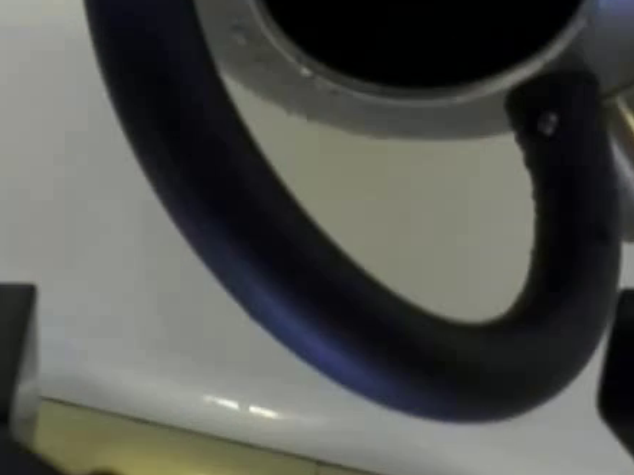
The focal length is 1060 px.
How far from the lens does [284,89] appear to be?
26.0 cm

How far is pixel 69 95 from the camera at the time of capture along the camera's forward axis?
15.64 inches

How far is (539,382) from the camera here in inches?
8.20

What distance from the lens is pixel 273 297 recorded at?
16.9 cm

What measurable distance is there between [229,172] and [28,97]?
25.2 centimetres

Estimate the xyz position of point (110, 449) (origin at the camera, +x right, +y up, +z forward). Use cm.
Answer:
(-7.2, -7.4, 36.1)

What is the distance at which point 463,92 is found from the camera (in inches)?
9.82

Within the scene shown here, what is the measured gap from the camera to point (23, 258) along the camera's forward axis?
1.190 ft

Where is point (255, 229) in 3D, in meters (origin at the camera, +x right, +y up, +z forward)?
(-0.010, 0.001, 0.167)

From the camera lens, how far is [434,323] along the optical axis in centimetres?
18.6

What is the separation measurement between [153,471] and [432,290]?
0.114 metres

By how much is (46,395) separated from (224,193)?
0.219 meters

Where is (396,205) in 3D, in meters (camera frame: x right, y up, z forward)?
(0.027, 0.012, 0.386)

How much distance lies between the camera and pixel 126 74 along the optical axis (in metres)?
0.170

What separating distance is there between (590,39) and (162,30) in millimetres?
114

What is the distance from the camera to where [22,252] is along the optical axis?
1.192ft
